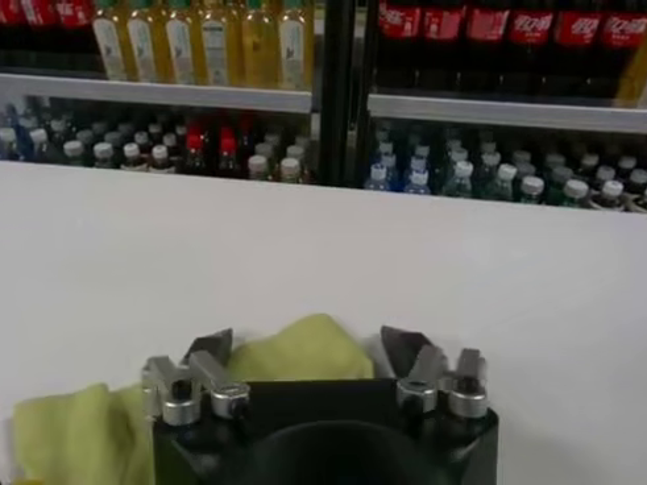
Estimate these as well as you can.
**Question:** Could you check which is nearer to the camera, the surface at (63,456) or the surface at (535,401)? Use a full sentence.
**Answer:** Measured from the camera, the closer of the surface at (63,456) and the surface at (535,401) is the surface at (63,456).

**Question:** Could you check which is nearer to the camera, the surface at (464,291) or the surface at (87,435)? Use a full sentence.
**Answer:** Measured from the camera, the closer of the surface at (464,291) and the surface at (87,435) is the surface at (87,435).

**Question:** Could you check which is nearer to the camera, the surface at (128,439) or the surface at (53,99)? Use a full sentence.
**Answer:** Measured from the camera, the closer of the surface at (128,439) and the surface at (53,99) is the surface at (128,439).

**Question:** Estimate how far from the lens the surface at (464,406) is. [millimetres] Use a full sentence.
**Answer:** The surface at (464,406) appears at a camera distance of 160 mm.

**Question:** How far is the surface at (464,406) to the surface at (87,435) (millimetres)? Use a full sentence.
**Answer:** The vector from the surface at (464,406) to the surface at (87,435) has a length of 153 mm.

